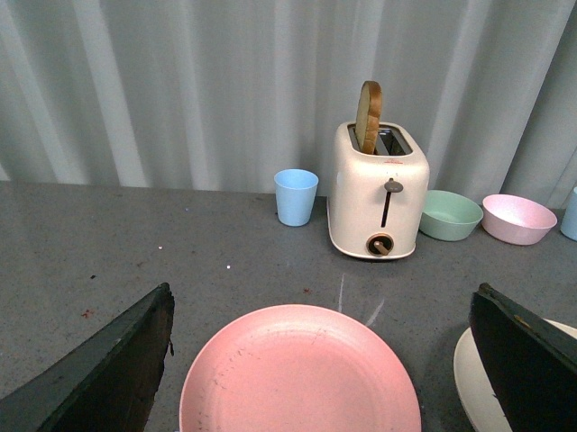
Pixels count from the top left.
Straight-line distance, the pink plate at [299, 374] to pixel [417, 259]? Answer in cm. distance from the pink plate at [299, 374] to pixel [417, 259] is roughly 29.4 centimeters
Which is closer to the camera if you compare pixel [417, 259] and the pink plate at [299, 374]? Of pixel [417, 259] and the pink plate at [299, 374], the shallower in depth is the pink plate at [299, 374].
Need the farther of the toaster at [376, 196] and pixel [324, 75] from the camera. Measured from the camera, the farther of the toaster at [376, 196] and pixel [324, 75] is pixel [324, 75].
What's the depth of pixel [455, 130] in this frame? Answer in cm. Measured from the camera, pixel [455, 130] is 68.2 centimeters away.
